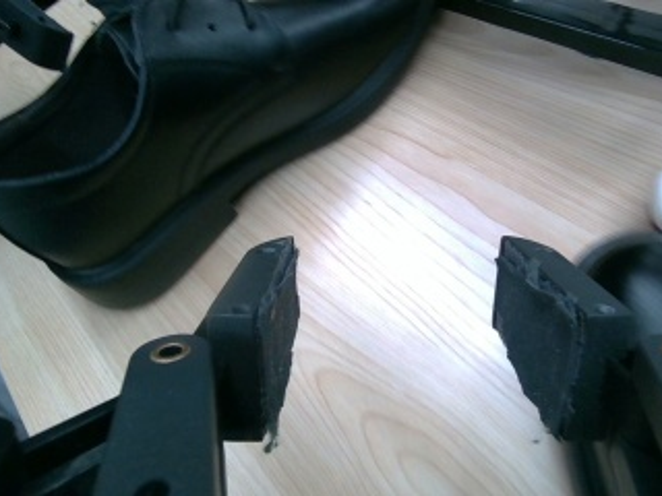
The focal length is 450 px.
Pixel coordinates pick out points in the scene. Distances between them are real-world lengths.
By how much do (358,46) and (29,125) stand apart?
0.567 feet

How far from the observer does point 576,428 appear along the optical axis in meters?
0.073

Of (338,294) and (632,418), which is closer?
(632,418)

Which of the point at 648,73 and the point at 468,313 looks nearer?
the point at 468,313

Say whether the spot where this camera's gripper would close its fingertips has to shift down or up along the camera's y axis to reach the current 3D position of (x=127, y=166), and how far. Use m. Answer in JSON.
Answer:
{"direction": "up", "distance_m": 0.042}

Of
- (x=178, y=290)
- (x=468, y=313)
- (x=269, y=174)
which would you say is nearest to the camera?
(x=468, y=313)

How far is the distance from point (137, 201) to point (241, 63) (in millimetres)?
80

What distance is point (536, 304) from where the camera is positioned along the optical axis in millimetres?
82

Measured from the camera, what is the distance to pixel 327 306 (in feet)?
0.733

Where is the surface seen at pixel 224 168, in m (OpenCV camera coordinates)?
(-0.056, -0.042, 0.243)

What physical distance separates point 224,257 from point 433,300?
12.0 cm

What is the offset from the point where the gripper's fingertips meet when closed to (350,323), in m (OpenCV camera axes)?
(-0.007, 0.030, 0.104)

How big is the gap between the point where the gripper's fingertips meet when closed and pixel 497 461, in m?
0.107

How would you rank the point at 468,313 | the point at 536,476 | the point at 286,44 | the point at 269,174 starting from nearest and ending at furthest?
the point at 536,476 → the point at 468,313 → the point at 286,44 → the point at 269,174

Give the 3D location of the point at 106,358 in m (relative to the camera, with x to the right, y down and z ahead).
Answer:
(-0.121, 0.060, 0.250)

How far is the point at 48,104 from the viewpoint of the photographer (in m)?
0.235

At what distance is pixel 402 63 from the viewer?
27.0cm

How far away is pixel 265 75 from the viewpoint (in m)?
0.219

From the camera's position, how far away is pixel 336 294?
0.225m

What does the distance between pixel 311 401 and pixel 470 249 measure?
0.103 metres

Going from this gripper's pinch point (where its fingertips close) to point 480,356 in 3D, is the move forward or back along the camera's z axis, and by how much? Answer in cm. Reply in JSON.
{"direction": "forward", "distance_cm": 7.8}

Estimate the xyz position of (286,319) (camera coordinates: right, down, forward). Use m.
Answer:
(-0.009, 0.014, 0.089)

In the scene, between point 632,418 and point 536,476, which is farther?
point 536,476

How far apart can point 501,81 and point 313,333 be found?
0.180m

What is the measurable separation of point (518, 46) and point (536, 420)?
8.49 inches

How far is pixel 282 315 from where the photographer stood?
86 mm

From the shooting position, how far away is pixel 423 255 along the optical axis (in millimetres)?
220
